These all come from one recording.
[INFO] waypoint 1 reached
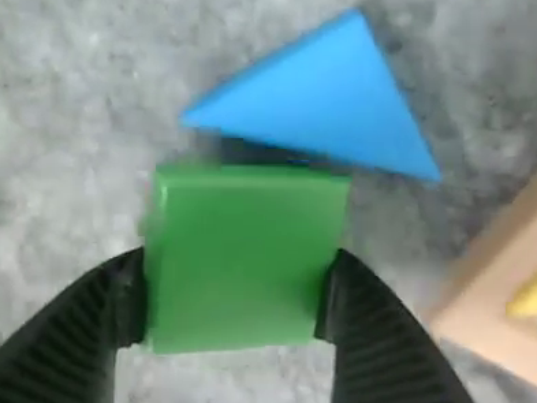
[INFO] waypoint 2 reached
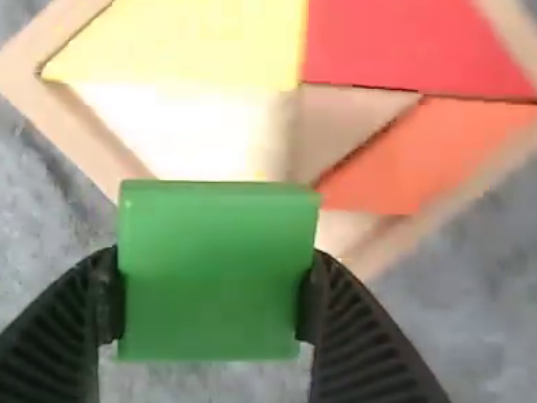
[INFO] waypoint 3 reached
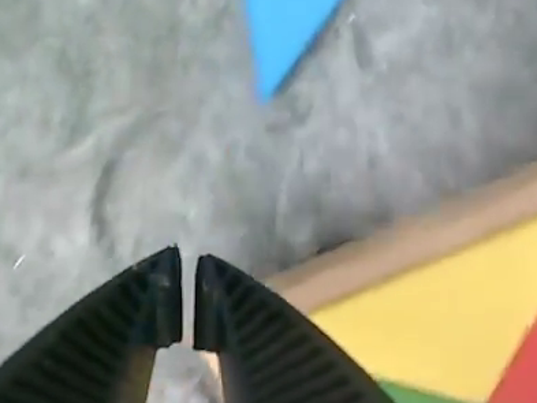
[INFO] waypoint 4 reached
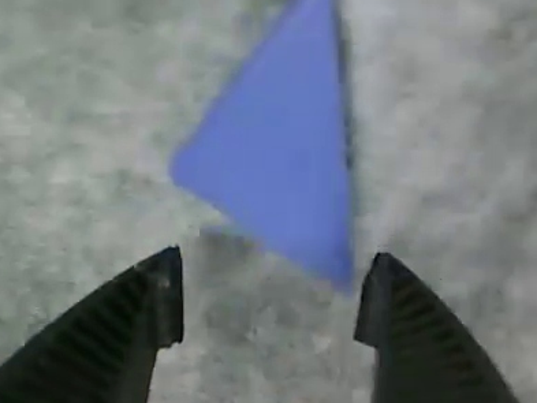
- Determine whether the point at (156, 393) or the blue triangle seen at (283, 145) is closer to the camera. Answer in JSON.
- {"estimate": "blue triangle seen at (283, 145)"}
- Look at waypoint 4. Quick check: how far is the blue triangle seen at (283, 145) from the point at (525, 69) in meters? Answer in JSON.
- {"estimate_m": 0.049}
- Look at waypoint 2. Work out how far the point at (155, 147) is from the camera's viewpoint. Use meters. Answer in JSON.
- {"estimate_m": 0.179}
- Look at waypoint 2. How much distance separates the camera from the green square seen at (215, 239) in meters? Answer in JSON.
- {"estimate_m": 0.114}
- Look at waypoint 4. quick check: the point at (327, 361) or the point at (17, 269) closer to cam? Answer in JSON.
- {"estimate": "point at (17, 269)"}
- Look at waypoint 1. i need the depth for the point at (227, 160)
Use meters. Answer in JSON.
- {"estimate_m": 0.119}
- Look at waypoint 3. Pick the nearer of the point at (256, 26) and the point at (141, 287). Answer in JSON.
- {"estimate": "point at (141, 287)"}
